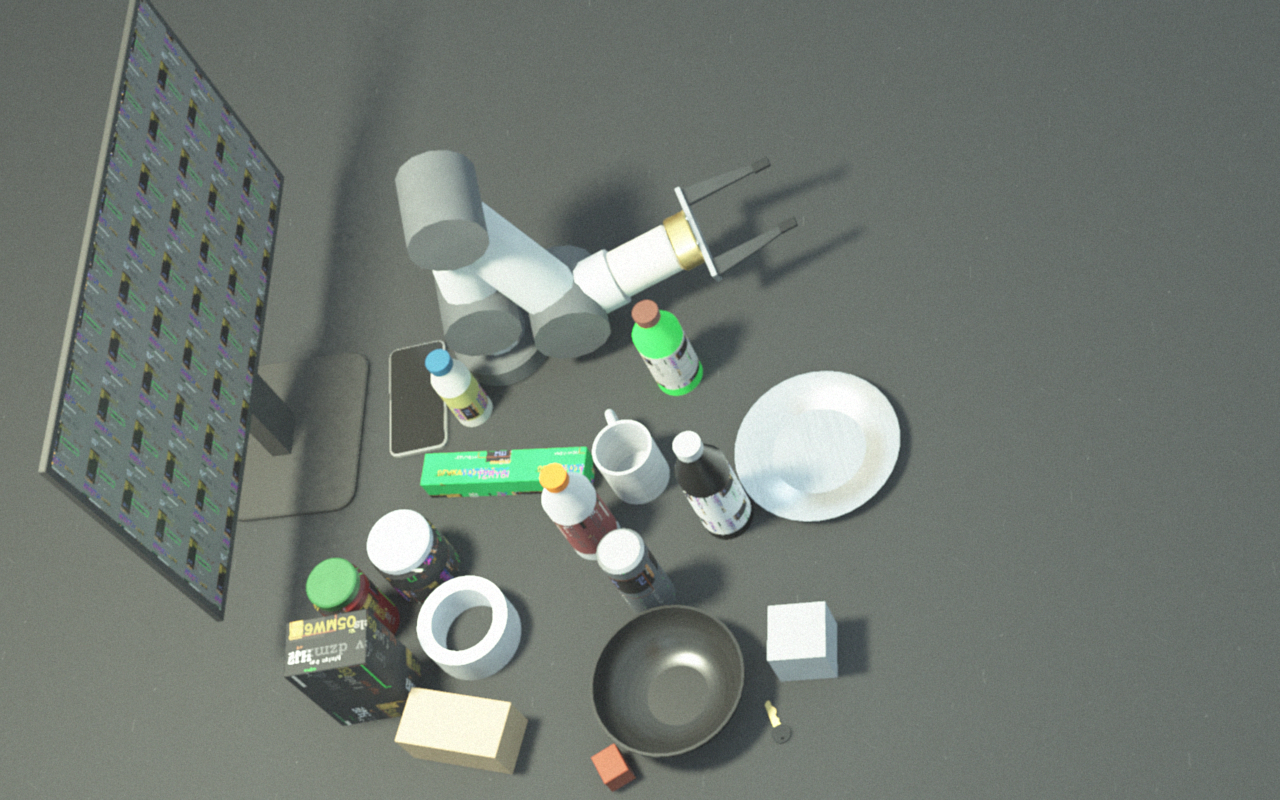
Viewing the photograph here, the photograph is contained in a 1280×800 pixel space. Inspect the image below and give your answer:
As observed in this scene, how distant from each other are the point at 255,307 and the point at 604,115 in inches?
20.77

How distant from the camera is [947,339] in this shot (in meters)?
2.30

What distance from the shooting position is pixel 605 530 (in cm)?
226.0

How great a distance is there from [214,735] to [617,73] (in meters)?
0.99

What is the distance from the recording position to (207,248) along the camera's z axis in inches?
90.93

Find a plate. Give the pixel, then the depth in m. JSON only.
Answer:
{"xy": [817, 446], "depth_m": 2.280}

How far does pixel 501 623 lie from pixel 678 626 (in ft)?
0.66

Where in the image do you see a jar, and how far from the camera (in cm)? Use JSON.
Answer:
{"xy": [349, 592], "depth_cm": 222.1}

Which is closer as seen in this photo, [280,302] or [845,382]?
[845,382]

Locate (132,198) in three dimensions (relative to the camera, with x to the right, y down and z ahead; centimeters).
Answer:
(-54.4, -21.6, 215.6)

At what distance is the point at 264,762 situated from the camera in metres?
2.29

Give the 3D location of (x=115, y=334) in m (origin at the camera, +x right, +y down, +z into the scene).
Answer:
(-0.544, -0.068, 2.087)

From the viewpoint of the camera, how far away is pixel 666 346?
2.28 metres

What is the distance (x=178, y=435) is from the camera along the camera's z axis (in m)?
2.19

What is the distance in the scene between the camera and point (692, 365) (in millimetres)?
2342

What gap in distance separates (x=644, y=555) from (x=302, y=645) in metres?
0.38

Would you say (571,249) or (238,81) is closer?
(571,249)

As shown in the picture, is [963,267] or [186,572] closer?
[186,572]

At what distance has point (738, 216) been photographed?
97.28 inches
